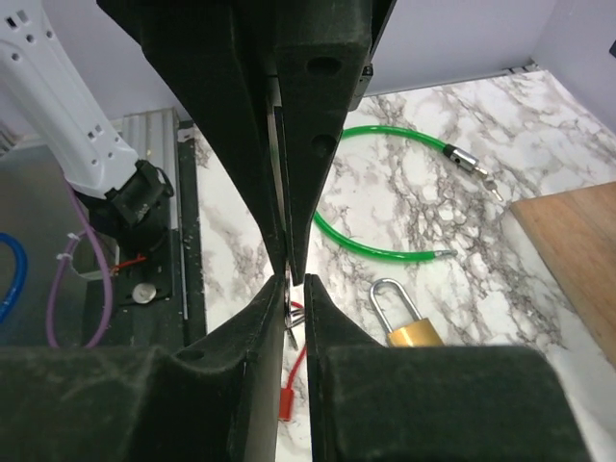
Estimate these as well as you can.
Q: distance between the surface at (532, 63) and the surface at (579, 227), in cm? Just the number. 45.9
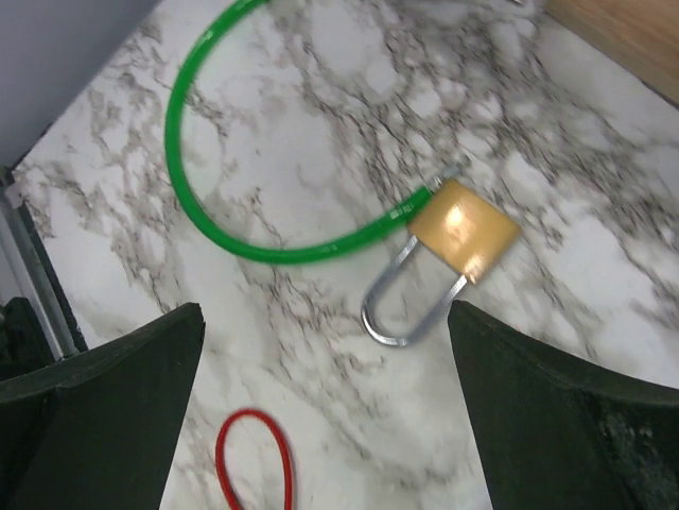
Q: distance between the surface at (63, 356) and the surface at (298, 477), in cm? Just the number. 26.4
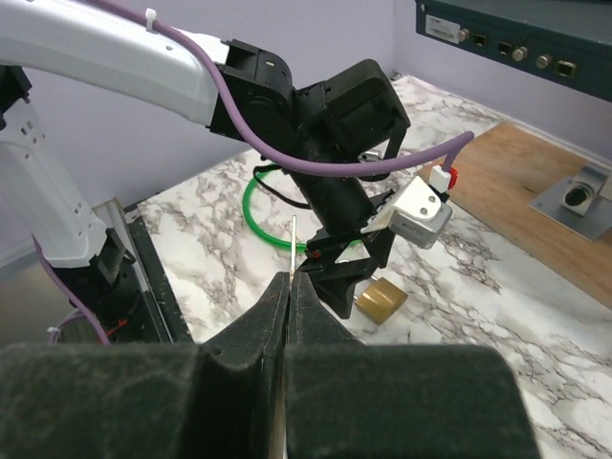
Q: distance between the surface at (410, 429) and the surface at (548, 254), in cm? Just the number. 57.7
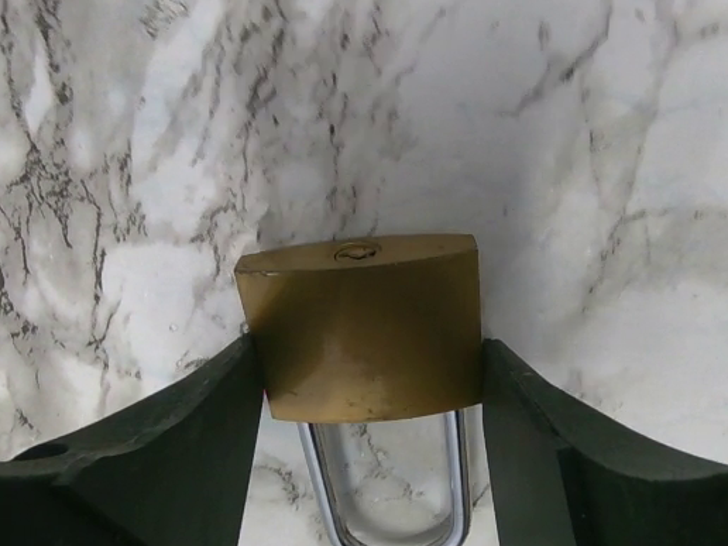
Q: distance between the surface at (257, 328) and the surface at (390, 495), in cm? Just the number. 7.9
